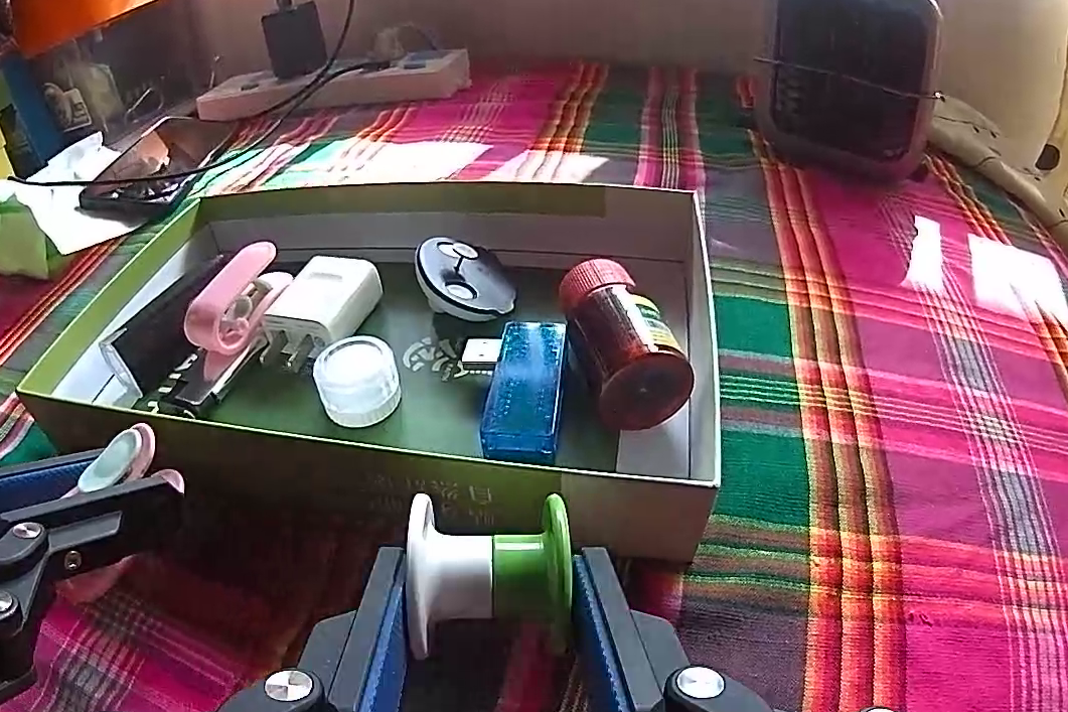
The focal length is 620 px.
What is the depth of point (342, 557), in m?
0.173
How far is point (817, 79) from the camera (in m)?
0.295
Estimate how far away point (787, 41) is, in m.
0.292
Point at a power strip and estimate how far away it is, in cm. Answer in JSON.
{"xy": [430, 75], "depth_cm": 44.3}
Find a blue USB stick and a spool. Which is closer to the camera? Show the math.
Blue USB stick: pixel (519, 424), depth ≈ 18.1 cm
Spool: pixel (458, 579), depth ≈ 11.2 cm
Comparison: 11.2 < 18.1
Closer to the camera: spool
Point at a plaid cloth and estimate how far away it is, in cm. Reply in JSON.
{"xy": [955, 525], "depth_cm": 15.4}
